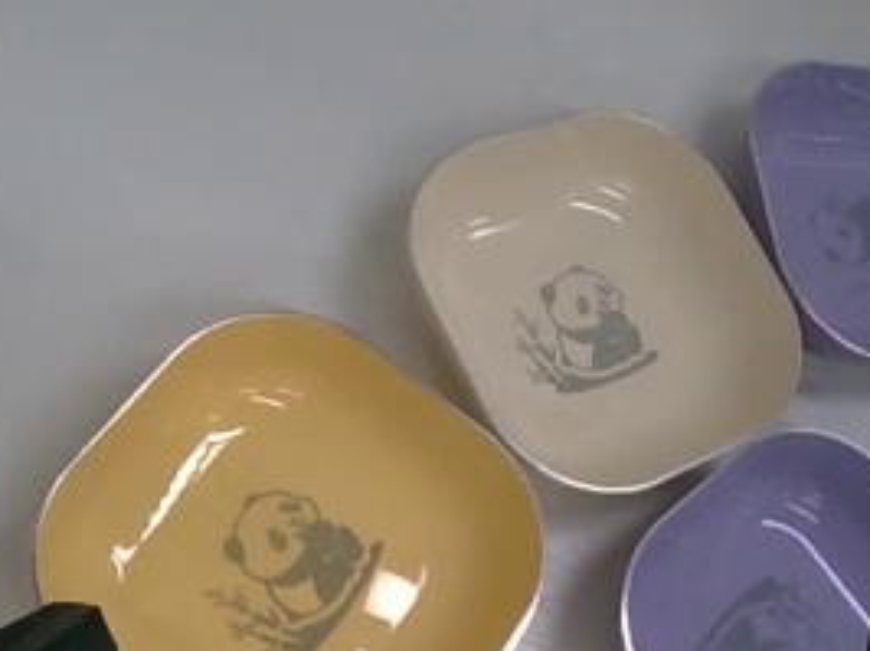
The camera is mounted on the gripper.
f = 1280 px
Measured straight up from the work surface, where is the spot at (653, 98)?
About 0.0 cm
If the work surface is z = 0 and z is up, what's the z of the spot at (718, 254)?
About 2.3 cm
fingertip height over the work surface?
About 27.1 cm
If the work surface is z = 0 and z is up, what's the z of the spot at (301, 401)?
About 1.8 cm
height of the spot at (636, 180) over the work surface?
About 1.8 cm
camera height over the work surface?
About 40.9 cm
